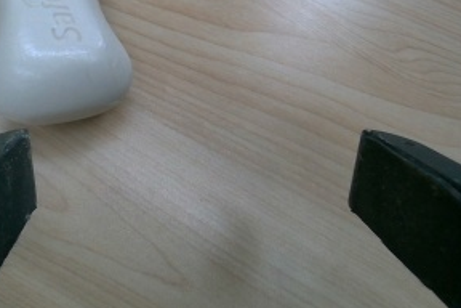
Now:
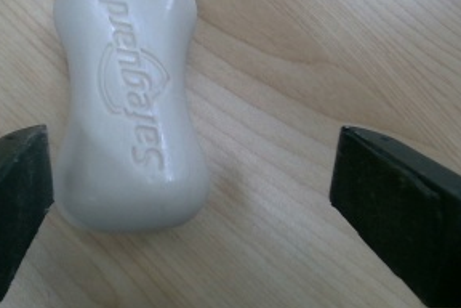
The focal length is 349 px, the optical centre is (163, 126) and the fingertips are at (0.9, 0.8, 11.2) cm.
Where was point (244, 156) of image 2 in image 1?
[168, 67]
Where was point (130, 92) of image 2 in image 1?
out of view
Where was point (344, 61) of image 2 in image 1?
out of view
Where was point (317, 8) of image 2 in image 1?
out of view
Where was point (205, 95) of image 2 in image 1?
[124, 24]
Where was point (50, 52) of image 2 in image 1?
out of view
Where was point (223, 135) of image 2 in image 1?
[145, 52]
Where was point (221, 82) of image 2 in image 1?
[136, 14]
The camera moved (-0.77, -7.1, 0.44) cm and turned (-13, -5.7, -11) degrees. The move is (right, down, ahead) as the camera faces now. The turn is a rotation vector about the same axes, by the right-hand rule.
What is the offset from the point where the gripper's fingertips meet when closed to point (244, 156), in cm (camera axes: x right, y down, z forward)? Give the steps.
Same point in image 1: (168, 67)
Lens distortion: small
Without the rotation = (168, 67) rotated by (13, 5.7, 11) degrees = (224, -14)
Shift in y = -14 − 156 = -170 px
Pixels from centre = -14 − 126 = -140 px
Depth = (focal length × move down − pixels from centre × move ahead) / shift = (349 × (-7.1) − (-140) × 0.44) / (-170) = (-2477.9 − (-61.6)) / (-170) = -2416.3 / (-170) = 14.2 cm
Right of the camera = (x − centre x) × depth / focal length = (244 − 163) × 14.2 / 349 = 3.3 cm
Down from the camera = (y − centre y) × depth / focal length = (156 − 126) × 14.2 / 349 = 1.2 cm
Offset = (right, down, depth) − fingertips = (3.3, 1.2, 14.2) − (0.9, 0.8, 11.2) = (2.4, 0.4, 3.0) cm
Between the fingers? no
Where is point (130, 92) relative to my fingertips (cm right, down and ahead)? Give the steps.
Same point in image 1: out of view, so can't triangulate
Depth ≈ 10.8 cm
Right of the camera = (x − centre x) × depth / focal length = (130 − 163) × 10.8 / 349 = -1.0 cm
Down from the camera = (y − centre y) × depth / focal length = (92 − 126) × 10.8 / 349 = -1.1 cm
Offset = (right, down, depth) − fingertips = (-1.0, -1.1, 10.8) − (0.9, 0.8, 11.2) = (-1.9, -1.9, -0.4) cm
Between the fingers? no
